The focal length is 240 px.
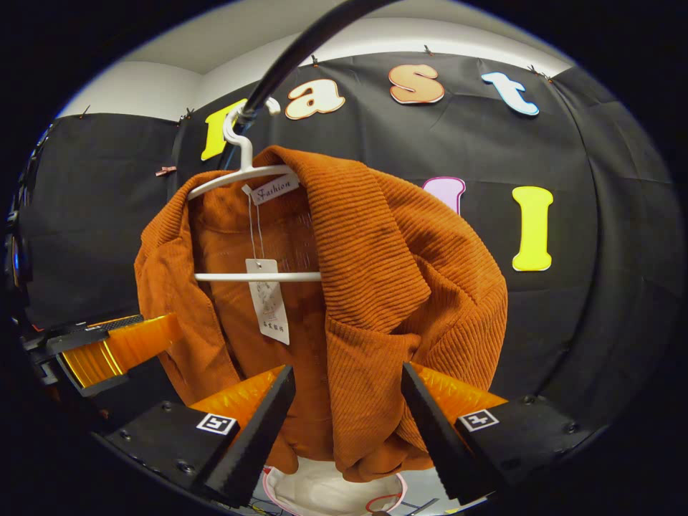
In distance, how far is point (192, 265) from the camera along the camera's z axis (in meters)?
0.180

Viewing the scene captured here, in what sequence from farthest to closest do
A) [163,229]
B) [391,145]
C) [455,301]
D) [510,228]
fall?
[391,145] → [510,228] → [163,229] → [455,301]

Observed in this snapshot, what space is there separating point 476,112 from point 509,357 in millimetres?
966

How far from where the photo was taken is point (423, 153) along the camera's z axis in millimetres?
589

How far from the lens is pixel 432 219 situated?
0.486ft

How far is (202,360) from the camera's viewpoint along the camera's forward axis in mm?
176

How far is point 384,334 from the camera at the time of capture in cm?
13.7

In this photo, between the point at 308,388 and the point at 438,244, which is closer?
the point at 438,244

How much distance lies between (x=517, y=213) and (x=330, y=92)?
0.791 m

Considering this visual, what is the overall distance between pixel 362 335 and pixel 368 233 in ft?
0.236

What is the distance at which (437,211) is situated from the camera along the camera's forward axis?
0.151 metres

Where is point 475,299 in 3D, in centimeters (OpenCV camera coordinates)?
(8.9, 3.1, 13.3)

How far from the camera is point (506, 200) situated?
0.521 meters

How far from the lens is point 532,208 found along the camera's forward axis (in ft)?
1.603

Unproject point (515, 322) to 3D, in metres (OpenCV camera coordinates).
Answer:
(0.556, 0.230, 0.553)

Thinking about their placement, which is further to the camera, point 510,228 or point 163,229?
point 510,228

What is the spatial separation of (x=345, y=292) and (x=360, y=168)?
0.315 feet
